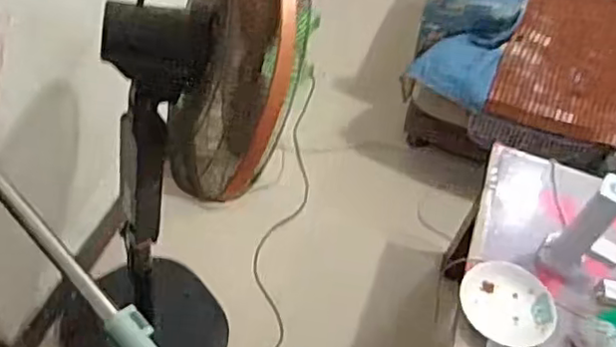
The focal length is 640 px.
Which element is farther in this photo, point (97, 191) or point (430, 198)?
point (430, 198)

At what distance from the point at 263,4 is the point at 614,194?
2.660 feet

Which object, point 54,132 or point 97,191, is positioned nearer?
point 54,132

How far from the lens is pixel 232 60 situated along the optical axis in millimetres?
1073

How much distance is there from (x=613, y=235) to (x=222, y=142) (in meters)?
1.109

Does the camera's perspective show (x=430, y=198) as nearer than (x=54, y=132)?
No

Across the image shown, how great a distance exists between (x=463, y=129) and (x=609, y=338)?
0.890 metres

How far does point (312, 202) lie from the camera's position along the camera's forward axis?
225.9 cm

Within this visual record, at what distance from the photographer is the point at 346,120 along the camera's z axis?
8.225 feet

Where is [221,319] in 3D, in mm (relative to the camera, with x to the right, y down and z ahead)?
(-243, 410, 1759)

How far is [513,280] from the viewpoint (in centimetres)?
144.1

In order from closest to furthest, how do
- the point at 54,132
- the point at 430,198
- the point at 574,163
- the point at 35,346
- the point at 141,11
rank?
the point at 141,11 < the point at 54,132 < the point at 35,346 < the point at 574,163 < the point at 430,198

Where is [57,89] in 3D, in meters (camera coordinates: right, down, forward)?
(-0.545, -0.183, 1.368)

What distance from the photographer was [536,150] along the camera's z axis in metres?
2.038

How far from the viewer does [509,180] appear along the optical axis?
1652mm

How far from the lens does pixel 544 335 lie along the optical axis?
4.544ft

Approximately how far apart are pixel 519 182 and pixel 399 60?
127.4 centimetres

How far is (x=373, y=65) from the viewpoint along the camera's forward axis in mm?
2791

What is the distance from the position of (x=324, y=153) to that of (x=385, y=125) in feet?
1.352

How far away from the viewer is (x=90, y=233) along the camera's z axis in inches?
71.42

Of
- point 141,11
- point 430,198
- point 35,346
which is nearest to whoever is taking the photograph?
point 141,11

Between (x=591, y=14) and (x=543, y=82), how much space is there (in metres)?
0.326

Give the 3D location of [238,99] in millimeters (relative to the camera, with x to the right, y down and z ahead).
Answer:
(-120, -127, 1100)
